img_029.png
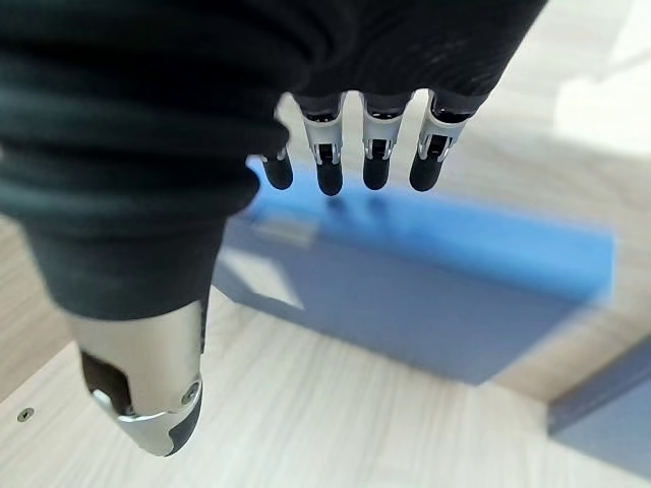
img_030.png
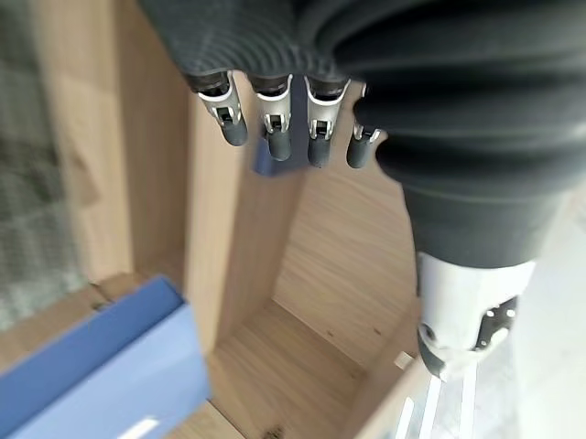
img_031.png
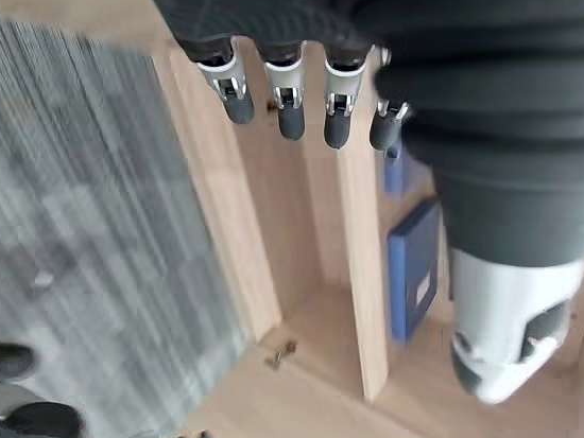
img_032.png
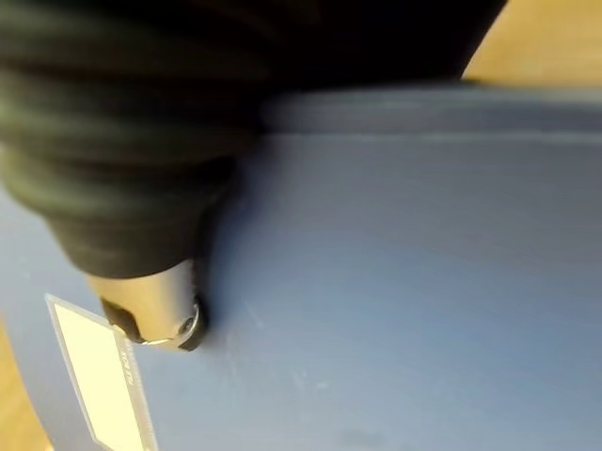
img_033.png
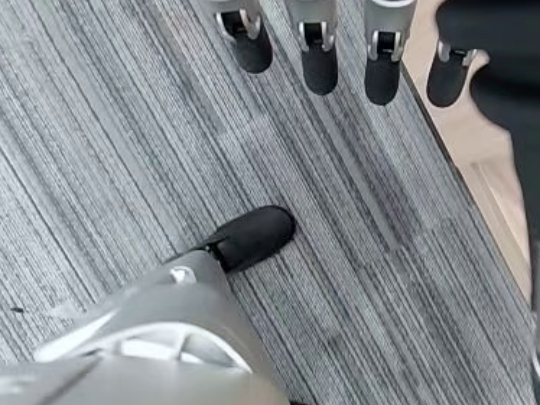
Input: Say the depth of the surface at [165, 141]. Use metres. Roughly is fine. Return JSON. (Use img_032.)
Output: {"value_m": 0.07}
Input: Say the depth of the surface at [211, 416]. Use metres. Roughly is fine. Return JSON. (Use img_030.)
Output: {"value_m": 0.60}
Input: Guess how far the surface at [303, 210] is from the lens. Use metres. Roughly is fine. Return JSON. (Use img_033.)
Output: {"value_m": 0.62}
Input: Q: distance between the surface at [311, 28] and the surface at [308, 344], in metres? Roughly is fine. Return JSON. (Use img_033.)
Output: {"value_m": 0.52}
